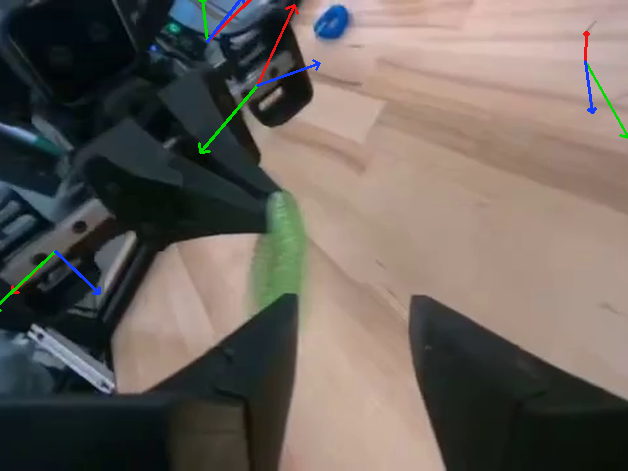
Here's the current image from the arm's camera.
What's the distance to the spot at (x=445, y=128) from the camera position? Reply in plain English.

Relative to the camera, the spot at (x=445, y=128) sits at a depth of 30.0 cm.

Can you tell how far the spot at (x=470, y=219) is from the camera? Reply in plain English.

From the lens, the spot at (x=470, y=219) is about 25.7 cm away.

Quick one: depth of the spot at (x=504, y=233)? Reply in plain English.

In this image, the depth of the spot at (x=504, y=233) is roughly 23.7 cm.

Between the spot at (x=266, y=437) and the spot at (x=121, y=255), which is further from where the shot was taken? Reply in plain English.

Out of the spot at (x=121, y=255) and the spot at (x=266, y=437), the one further from the camera is the spot at (x=121, y=255).

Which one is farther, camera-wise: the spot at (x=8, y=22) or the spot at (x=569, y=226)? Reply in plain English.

Of the pair the spot at (x=8, y=22) and the spot at (x=569, y=226), the one farther out is the spot at (x=569, y=226).

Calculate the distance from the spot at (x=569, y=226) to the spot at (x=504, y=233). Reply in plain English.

The spot at (x=504, y=233) lies at a distance from the spot at (x=569, y=226) of about 3.4 cm.

